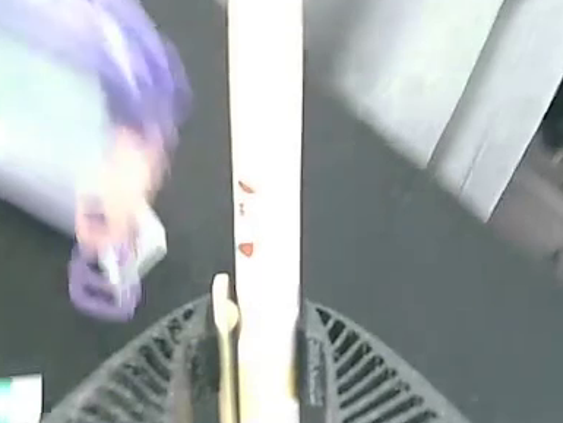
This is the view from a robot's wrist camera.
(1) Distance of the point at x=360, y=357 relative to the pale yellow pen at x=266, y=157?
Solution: 37 mm
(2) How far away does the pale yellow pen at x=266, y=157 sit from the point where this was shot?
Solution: 106 mm
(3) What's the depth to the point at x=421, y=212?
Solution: 456 mm
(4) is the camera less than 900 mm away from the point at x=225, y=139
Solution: yes
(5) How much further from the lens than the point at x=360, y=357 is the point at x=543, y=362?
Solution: 306 mm
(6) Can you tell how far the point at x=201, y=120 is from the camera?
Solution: 442 mm
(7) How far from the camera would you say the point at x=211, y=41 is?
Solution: 485 mm
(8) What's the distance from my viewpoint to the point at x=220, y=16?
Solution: 503 mm
